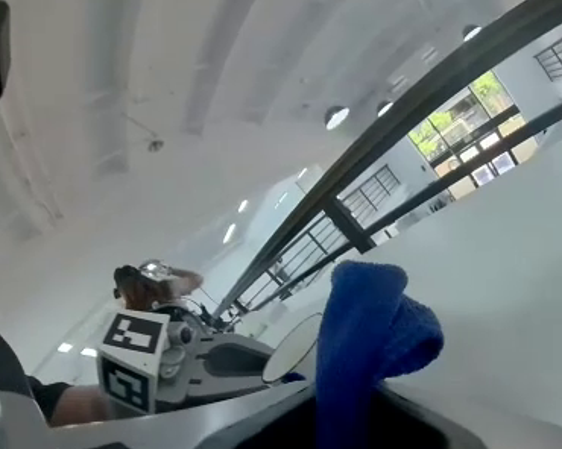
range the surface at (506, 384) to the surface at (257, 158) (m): 5.481
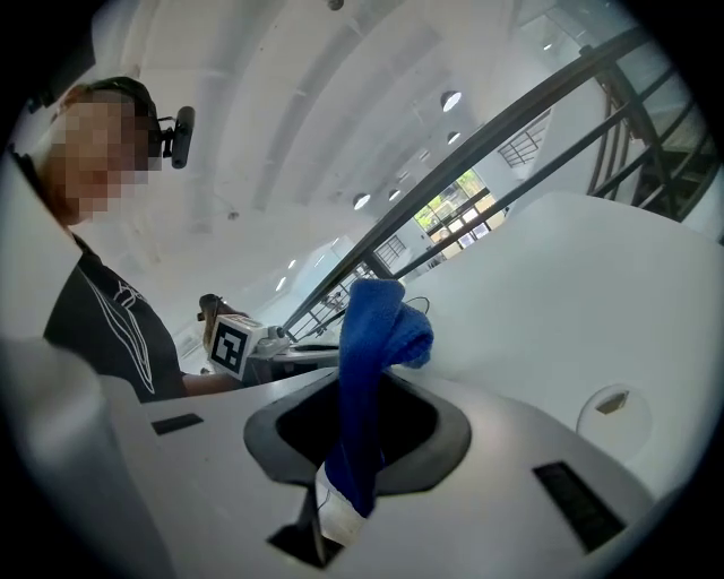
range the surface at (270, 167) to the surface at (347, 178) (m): 2.703
